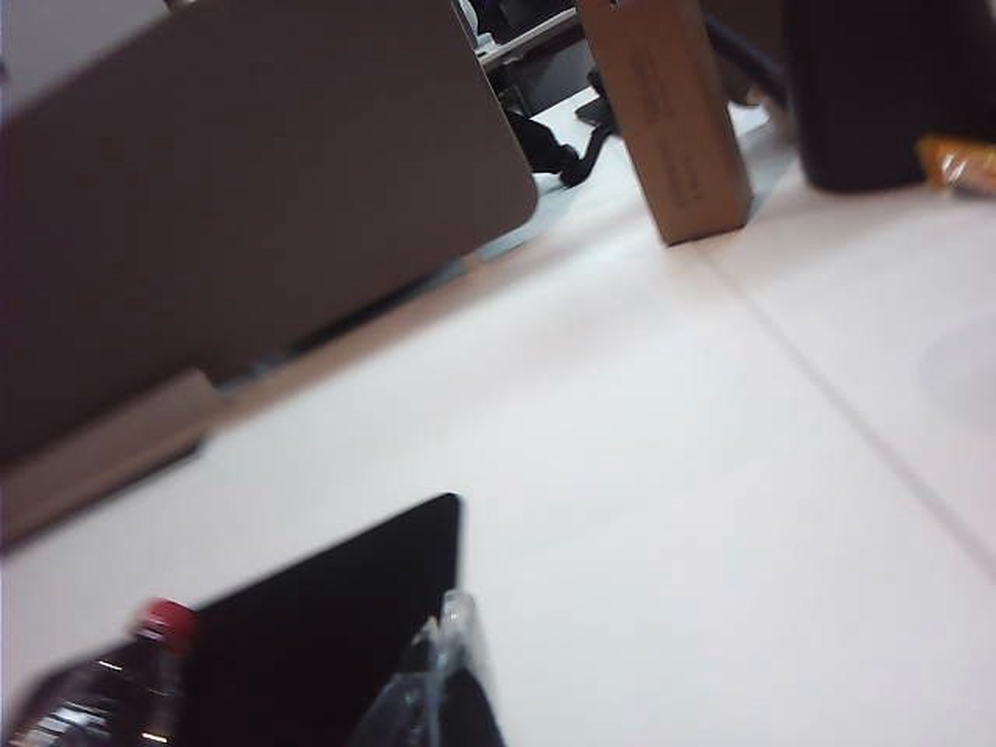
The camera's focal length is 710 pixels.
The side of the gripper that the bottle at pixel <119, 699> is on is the left.
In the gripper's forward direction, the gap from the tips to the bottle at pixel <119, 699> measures 14.9 centimeters.
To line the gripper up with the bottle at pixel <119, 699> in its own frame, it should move 18.7 centimeters to the left and 24.1 centimeters down.
